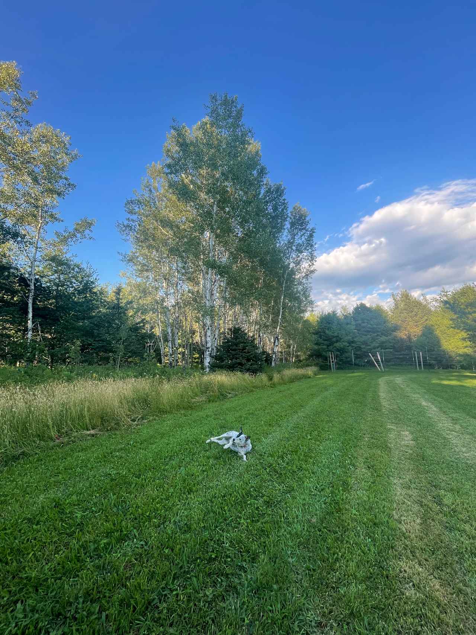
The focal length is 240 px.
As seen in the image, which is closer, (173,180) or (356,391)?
(356,391)

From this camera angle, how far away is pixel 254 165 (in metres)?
13.2

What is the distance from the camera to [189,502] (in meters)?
2.36

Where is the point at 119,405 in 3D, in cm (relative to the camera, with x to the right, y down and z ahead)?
(-268, 199, 534)

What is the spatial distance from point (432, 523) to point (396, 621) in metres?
1.23

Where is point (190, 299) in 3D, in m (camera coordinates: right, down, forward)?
(-3.06, -1.19, 15.34)

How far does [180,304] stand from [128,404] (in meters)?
12.5

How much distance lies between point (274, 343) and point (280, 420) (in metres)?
12.6

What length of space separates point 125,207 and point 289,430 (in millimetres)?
16881

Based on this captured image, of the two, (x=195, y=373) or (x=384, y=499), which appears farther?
(x=195, y=373)

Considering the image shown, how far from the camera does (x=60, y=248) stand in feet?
46.5

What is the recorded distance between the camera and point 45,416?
420 centimetres

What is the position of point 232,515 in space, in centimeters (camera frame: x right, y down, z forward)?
(-5, 184, 220)

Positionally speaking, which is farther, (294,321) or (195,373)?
(294,321)

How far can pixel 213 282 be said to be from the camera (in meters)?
13.7

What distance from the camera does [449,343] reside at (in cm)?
2464

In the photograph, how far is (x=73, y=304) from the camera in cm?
1433

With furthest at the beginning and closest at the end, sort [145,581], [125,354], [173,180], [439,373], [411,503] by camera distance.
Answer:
[439,373] → [125,354] → [173,180] → [411,503] → [145,581]

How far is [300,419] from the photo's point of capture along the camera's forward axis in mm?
5465

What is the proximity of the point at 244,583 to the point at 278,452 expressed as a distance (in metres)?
2.16

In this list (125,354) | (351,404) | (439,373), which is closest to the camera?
(351,404)

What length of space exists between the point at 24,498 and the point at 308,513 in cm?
281

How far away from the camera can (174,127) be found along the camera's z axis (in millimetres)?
12234
